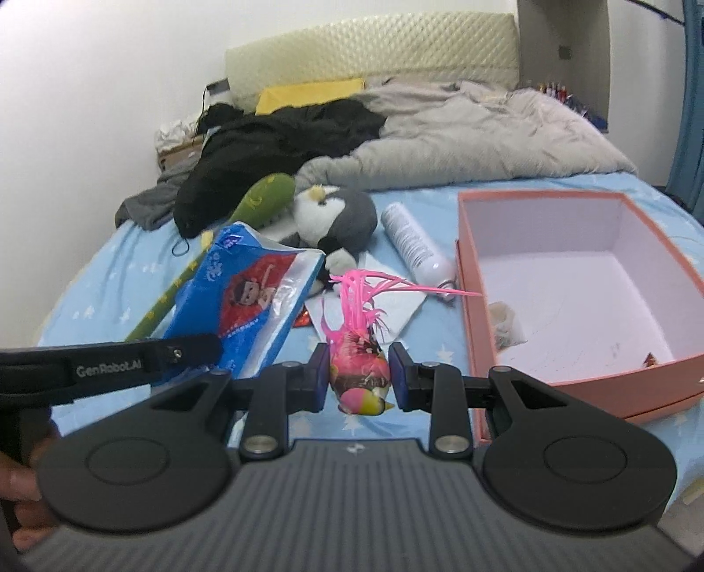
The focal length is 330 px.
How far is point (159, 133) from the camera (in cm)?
161.0
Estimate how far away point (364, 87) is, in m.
1.678
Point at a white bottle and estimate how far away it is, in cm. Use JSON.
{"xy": [431, 269], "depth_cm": 44.7}
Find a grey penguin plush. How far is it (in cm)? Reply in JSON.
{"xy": [335, 221], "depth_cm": 51.3}
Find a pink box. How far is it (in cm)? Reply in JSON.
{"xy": [599, 291], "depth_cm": 39.8}
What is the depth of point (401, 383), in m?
0.105
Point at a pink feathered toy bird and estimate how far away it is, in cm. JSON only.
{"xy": [360, 378], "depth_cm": 12.8}
